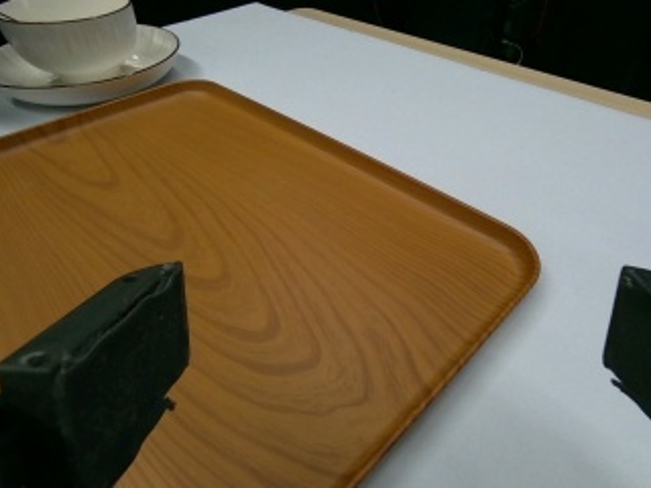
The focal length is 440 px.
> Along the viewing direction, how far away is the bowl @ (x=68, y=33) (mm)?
It's 401 millimetres away.
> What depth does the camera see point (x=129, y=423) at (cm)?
6.9 centimetres.
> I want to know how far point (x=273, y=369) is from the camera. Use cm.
It's roughly 20.8 centimetres from the lens.
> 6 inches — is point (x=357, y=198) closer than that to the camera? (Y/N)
N
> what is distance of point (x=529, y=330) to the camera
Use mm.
Roughly 221 millimetres.
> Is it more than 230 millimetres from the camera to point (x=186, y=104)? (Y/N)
Y
